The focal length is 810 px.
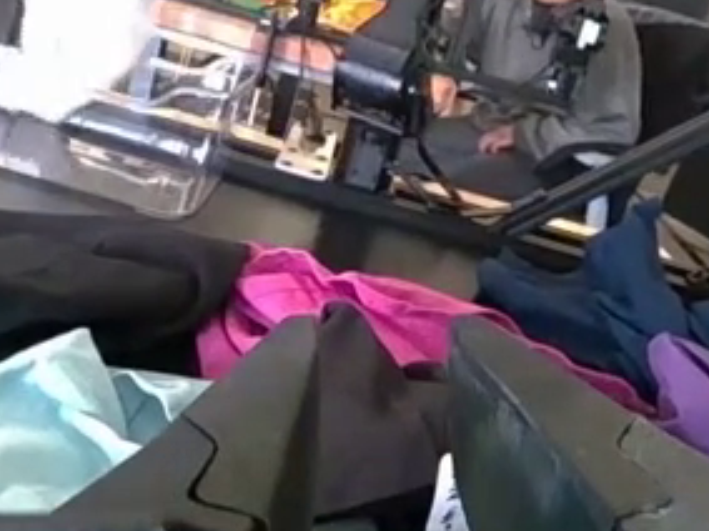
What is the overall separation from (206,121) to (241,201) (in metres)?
0.107

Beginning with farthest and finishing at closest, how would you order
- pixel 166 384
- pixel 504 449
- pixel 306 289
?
pixel 306 289, pixel 166 384, pixel 504 449

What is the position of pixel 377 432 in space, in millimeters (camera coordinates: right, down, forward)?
(8, 63, 313)

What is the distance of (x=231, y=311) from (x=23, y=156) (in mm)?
252

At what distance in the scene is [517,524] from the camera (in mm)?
83

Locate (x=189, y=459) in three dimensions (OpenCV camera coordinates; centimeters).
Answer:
(-1.3, 1.6, 6.6)

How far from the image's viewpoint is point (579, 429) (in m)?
0.075

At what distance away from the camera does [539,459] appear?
0.251 ft

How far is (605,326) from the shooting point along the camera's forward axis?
0.587m

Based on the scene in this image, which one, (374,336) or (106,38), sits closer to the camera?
(374,336)

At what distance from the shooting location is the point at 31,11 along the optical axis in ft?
1.929

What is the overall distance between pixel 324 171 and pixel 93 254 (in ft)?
1.229

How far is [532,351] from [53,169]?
0.575 m

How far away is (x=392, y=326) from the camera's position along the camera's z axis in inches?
18.64

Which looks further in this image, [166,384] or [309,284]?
[309,284]

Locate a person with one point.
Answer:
(537, 8)

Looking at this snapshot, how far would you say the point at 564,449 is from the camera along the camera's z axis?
2.82 inches

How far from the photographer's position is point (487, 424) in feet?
0.295
